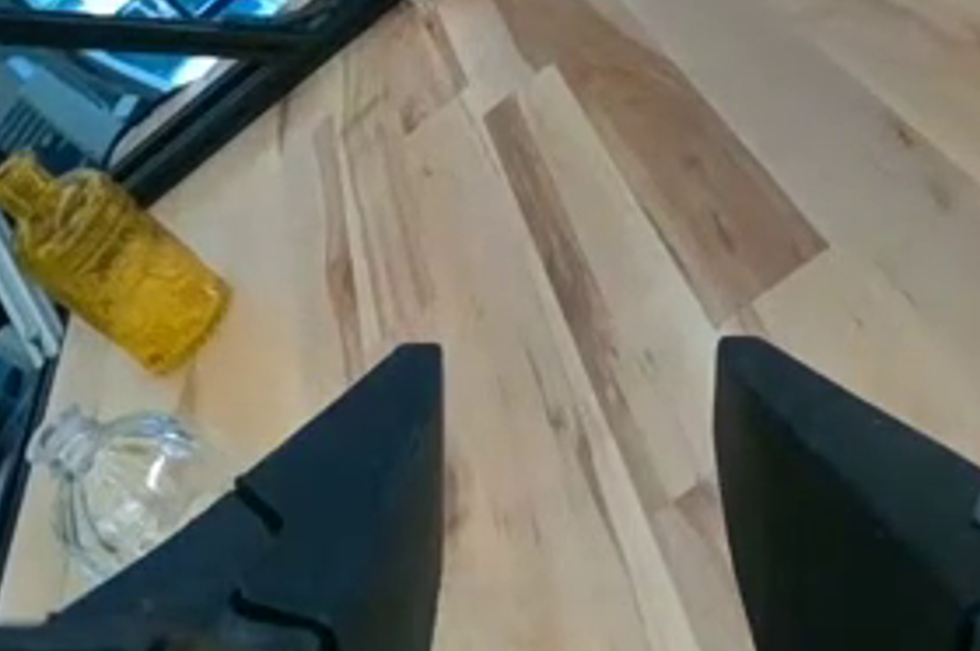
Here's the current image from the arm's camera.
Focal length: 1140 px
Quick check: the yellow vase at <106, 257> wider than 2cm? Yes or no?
Yes
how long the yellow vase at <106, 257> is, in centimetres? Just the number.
13.3
